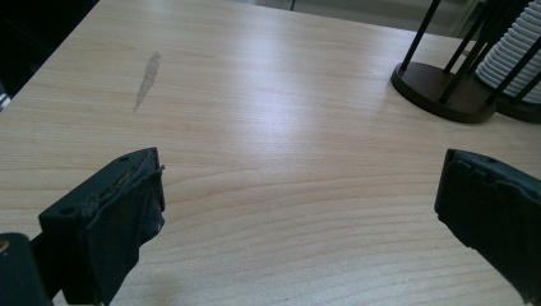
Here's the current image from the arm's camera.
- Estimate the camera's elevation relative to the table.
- The camera is 121 millimetres above the table.
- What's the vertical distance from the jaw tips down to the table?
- The fingertips are 42 millimetres off the table.
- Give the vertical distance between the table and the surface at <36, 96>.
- The surface at <36, 96> is 0 millimetres above the table.
